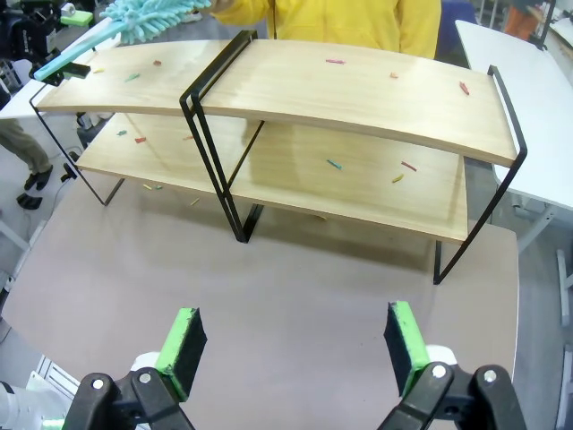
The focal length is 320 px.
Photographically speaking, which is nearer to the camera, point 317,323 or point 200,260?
point 317,323

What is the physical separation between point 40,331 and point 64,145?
209.7cm

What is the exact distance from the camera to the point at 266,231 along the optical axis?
676 millimetres

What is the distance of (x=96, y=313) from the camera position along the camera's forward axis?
1.958ft

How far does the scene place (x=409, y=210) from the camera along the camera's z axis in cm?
48.5

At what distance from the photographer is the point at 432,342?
0.517m

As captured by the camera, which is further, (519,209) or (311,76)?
(519,209)

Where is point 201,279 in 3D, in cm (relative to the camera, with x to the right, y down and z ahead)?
(-17.0, 11.5, 62.7)

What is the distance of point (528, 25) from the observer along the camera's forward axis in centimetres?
197.8

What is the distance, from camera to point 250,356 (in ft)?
1.765

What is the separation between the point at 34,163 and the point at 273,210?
2.362 m

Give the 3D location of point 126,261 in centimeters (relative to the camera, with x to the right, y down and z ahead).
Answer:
(-35.9, 8.8, 66.3)

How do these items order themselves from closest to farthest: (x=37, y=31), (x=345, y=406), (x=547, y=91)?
(x=37, y=31)
(x=345, y=406)
(x=547, y=91)

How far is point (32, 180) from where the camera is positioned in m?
2.091

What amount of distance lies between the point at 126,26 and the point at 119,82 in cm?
13.4

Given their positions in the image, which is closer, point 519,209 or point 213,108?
point 213,108

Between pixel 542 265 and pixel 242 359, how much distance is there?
166.7 cm

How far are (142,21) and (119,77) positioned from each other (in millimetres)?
151

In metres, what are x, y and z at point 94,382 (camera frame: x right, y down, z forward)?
(-0.059, 0.050, 0.079)

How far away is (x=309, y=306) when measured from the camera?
1.901ft

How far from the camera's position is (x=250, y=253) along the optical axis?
2.139ft

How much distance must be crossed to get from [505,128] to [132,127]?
2.374ft

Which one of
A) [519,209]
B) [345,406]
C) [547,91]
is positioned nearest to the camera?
[345,406]
